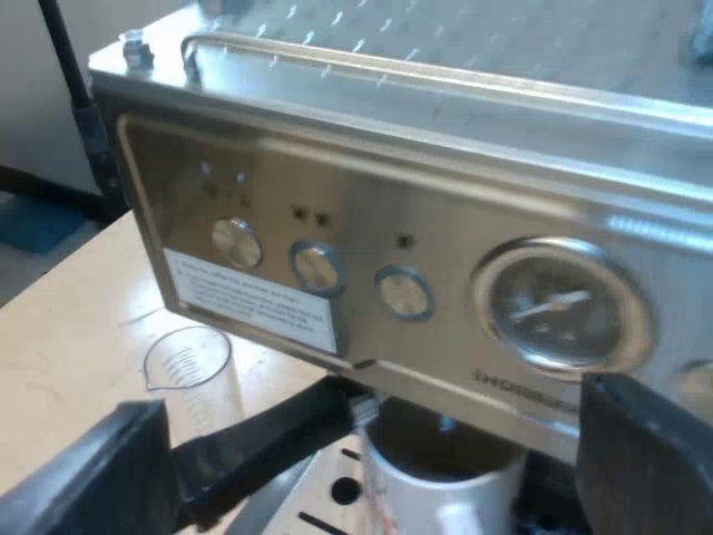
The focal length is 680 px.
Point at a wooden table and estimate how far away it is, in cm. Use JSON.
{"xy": [67, 357], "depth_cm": 56.8}
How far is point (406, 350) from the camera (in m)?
0.21
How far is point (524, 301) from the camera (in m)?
0.18
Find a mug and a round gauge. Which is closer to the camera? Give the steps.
Mug: at (440, 497), depth ~ 29.3 cm
Round gauge: at (557, 307), depth ~ 18.0 cm
Depths: 18.0 < 29.3
Closer: round gauge
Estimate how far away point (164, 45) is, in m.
0.22
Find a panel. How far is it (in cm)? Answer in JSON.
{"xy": [389, 258], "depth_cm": 19.4}
